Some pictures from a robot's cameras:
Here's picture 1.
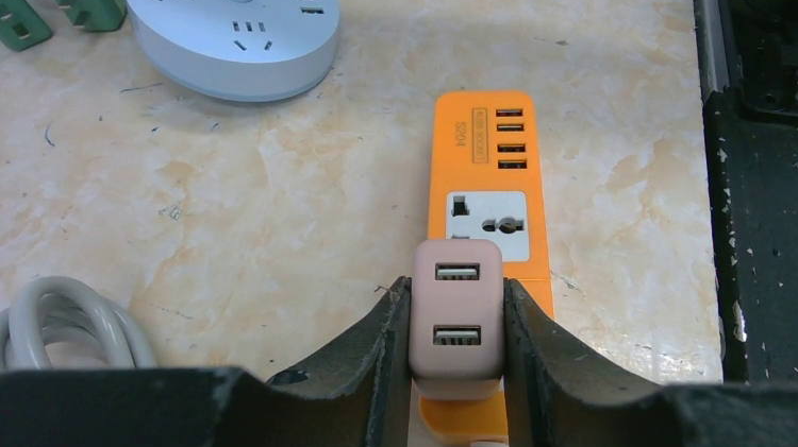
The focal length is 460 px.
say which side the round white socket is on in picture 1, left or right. left
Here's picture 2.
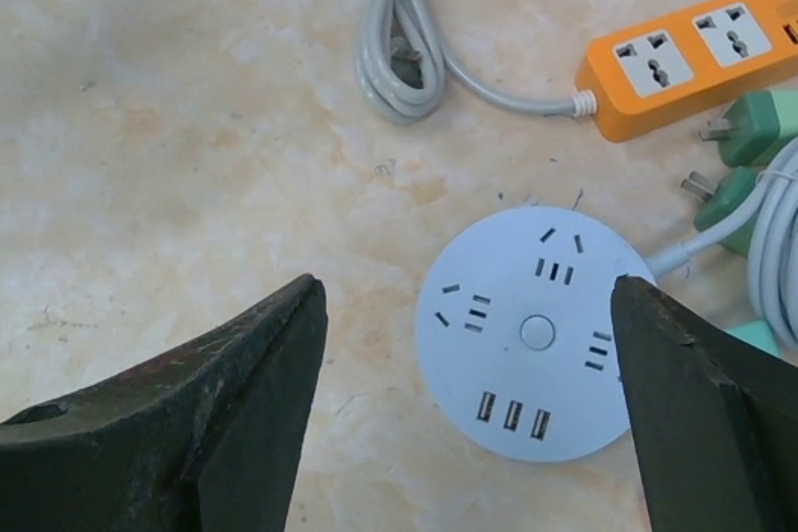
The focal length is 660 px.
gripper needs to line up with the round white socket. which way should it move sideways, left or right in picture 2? right
